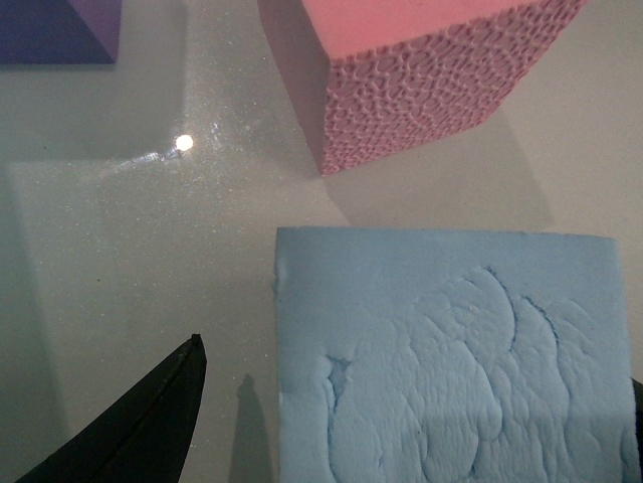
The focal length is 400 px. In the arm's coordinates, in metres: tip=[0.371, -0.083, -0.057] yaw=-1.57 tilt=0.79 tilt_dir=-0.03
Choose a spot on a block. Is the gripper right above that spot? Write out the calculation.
Block: at (452, 352)
Where the gripper would land: (356, 331)
Gap right in the image ≈ 0.011 m
Gap up in the image ≈ -0.006 m
Image right, in the arm's axes = (cos(yaw), sin(yaw)) = (cos(-1.57), sin(-1.57)) = (0.001, -1.000)
Image up, in the arm's axes = (-sin(yaw), cos(yaw)) = (1.000, 0.001)
Move = gap right · image right + gap up · image up = 0.011 · (0.001, -1.000) + (-0.006) · (1.000, 0.001) = (-0.006, -0.011) m
New position = tip + move = (0.371, -0.083) + (-0.006, -0.011) = (0.365, -0.094) m
Distance to move = √((-0.006)² + (-0.011)²) = 0.013 m
Lined up (within 0.02 m)? 0.013 < 0.02, so yes
